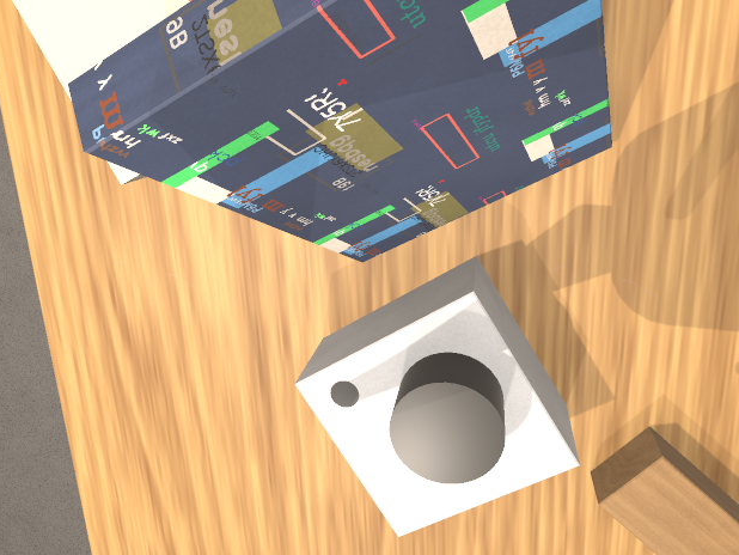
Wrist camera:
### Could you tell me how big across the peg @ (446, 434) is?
3 cm

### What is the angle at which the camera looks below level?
69°

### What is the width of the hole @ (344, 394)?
1 cm

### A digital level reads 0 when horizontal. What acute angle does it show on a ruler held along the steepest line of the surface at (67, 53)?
0°

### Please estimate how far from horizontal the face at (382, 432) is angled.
0°

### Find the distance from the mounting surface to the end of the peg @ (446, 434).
2 cm

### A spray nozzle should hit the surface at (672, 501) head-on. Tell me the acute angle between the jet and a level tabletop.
90°

